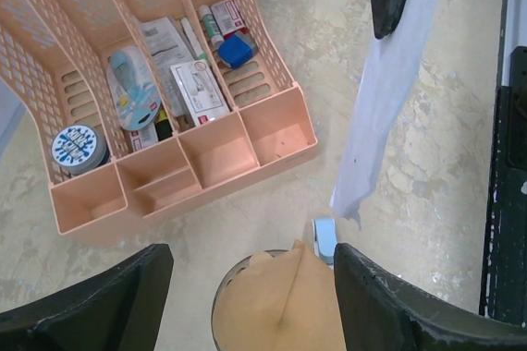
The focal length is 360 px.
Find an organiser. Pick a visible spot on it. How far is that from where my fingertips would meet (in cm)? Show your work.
Where the fingertips would meet: at (249, 253), depth ≈ 14.8 cm
Organiser: at (47, 27), depth ≈ 40.2 cm
Ahead = object depth − fingertip depth = 40.2 − 14.8 = 25.4 cm
Right of the fingertips ≈ -24.2 cm
Down from the fingertips ≈ -21.2 cm
Distance = √(ahead² + right² + down²) = √(25.4² + (-24.2)² + (-21.2)²) = 41.0 cm
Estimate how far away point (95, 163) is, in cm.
45.8
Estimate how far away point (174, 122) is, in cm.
46.6
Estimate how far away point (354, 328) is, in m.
0.113
